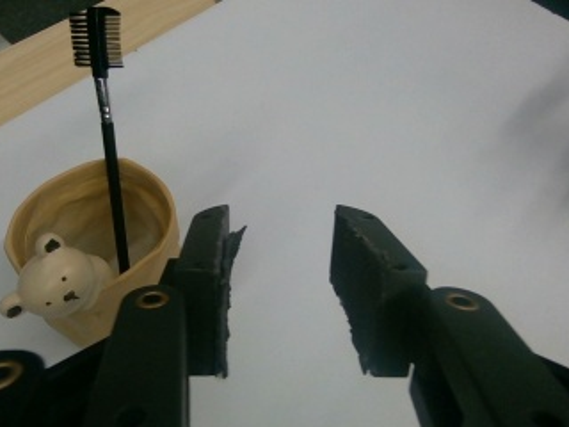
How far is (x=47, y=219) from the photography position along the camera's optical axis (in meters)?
0.18

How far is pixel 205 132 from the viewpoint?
30.3 centimetres

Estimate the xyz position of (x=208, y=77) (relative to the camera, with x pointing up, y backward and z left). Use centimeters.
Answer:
(11.8, -33.1, 6.6)

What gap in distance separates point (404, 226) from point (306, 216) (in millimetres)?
75

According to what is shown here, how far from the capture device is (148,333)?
0.06 metres

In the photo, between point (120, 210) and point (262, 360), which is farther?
point (262, 360)

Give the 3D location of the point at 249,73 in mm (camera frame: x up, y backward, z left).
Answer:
(124, -342, 32)

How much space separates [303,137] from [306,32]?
0.433 ft

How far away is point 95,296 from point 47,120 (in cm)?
19.6

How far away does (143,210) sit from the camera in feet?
0.69

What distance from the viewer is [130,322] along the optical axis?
63 mm

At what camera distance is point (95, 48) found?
16.4cm

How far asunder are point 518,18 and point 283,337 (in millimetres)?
448

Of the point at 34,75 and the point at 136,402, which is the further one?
the point at 34,75

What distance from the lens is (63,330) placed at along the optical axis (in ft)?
0.64

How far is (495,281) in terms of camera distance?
0.29 m

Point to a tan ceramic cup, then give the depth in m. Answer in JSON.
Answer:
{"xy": [93, 203], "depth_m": 0.206}

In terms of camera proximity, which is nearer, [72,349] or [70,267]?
[70,267]
